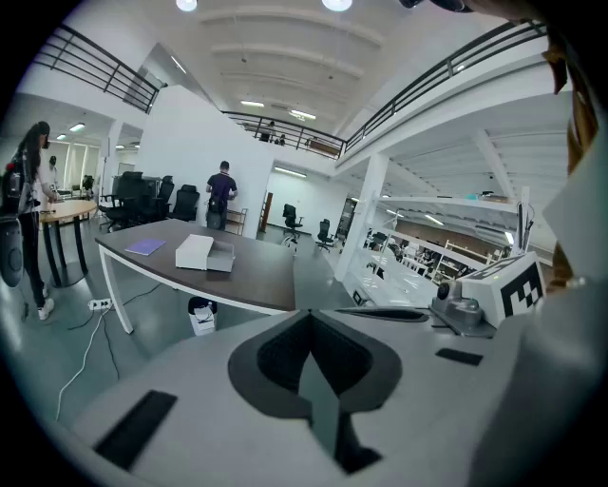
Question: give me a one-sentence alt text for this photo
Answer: a fisheye view of a bright, high-ceilinged workspace with tables, black office chairs, a few people and a railed upper level.

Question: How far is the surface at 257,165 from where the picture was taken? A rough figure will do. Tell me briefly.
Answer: Seen from the camera, the surface at 257,165 lies at a depth of 2.9 m.

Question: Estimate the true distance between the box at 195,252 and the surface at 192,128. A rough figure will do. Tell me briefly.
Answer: The 3D distance between the box at 195,252 and the surface at 192,128 comes to 3.7 m.

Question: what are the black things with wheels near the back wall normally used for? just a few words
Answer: sitting on

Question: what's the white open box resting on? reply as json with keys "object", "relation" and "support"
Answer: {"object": "white open box", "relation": "on", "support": "dark-topped table"}

